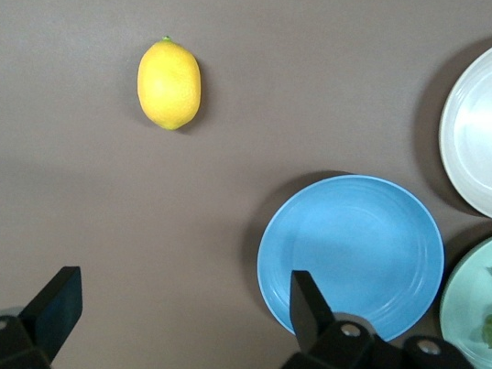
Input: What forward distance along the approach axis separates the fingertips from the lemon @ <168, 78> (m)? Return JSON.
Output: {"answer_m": 0.171}
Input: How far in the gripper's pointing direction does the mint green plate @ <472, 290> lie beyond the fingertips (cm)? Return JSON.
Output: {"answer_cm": 22.0}
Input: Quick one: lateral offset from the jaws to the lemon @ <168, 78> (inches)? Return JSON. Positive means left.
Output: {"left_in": 1.1}
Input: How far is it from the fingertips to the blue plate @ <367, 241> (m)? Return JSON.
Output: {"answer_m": 0.297}
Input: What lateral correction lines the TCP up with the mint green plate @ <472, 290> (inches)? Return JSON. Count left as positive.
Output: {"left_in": -12.0}
